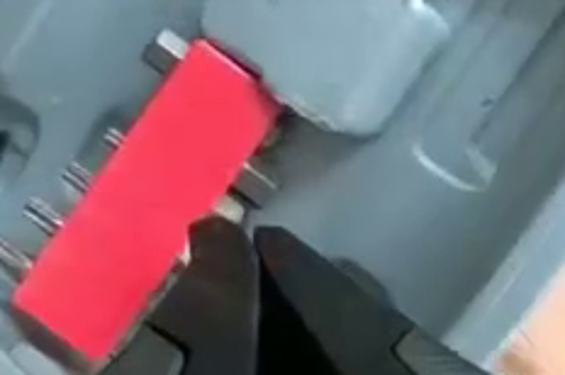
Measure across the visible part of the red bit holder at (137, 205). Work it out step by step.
Actual size ≈ 5.3 cm
Edge pixels: (53, 336), (241, 72)
Apparent size = √((241 − 53)² + (336 − 72)²) = 324 px
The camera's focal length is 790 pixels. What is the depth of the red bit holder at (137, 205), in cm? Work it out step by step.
Depth = focal length × actual size / apparent size = 790 × 5.3 / 324 = 12.9 cm
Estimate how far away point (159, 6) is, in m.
0.14
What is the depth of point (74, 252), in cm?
13.0
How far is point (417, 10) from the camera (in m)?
0.12
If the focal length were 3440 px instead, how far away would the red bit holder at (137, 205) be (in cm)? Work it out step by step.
Depth = focal length × actual size / apparent size = 3440 × 5.3 / 324 = 56.3 cm
